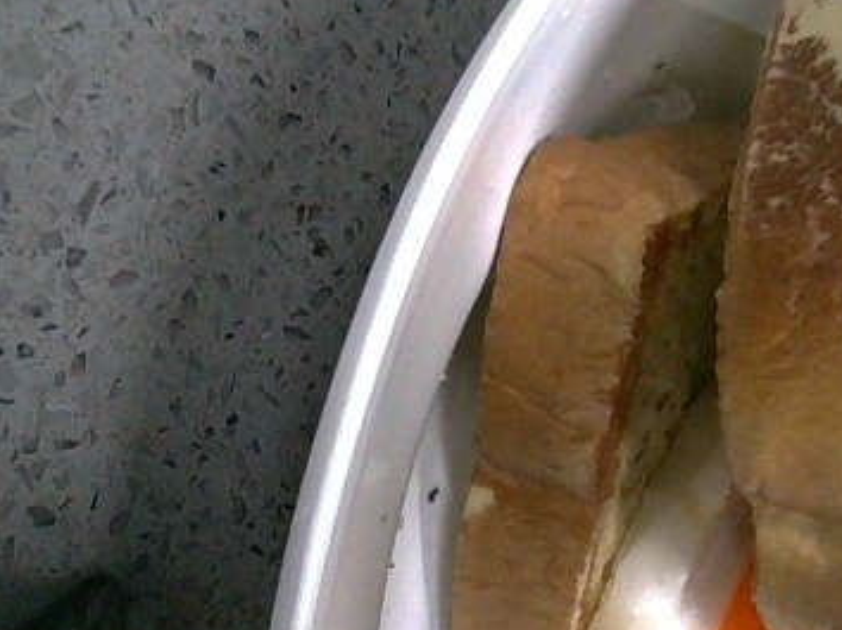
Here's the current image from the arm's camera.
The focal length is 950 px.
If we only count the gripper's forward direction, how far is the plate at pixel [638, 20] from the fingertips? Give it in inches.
1.6 inches.

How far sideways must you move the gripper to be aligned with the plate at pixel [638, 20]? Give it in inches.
Right: 0.6 inches.

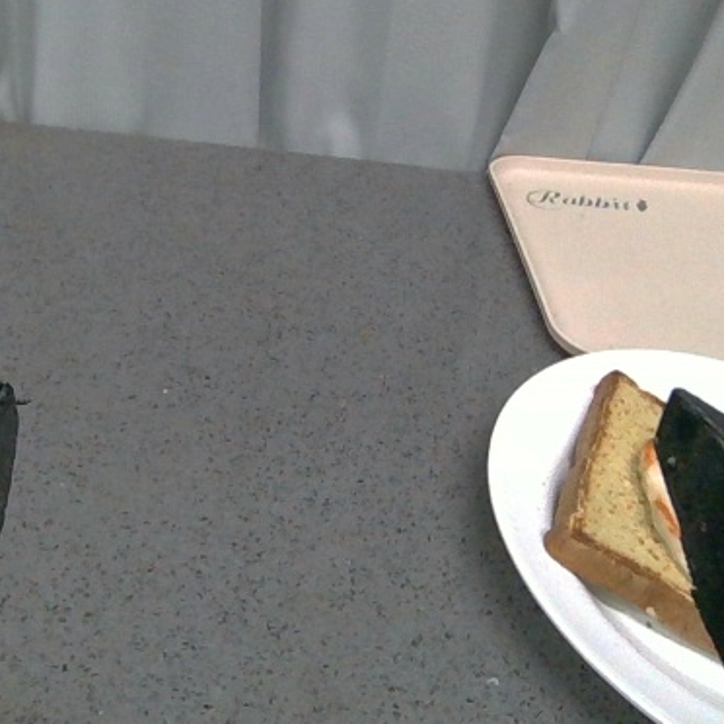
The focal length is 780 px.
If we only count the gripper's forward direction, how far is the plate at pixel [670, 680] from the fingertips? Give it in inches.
3.6 inches.

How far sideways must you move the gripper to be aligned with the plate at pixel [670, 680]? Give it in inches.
Right: 5.6 inches.

